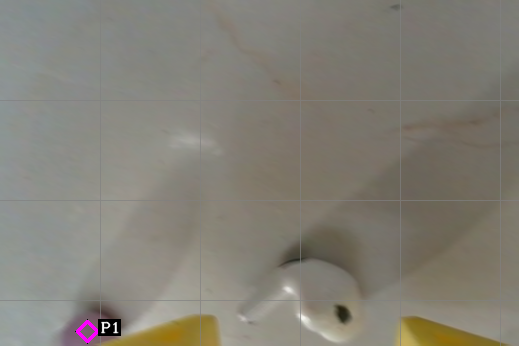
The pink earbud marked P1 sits 7.1 centimetres from the gripper's fingertips.
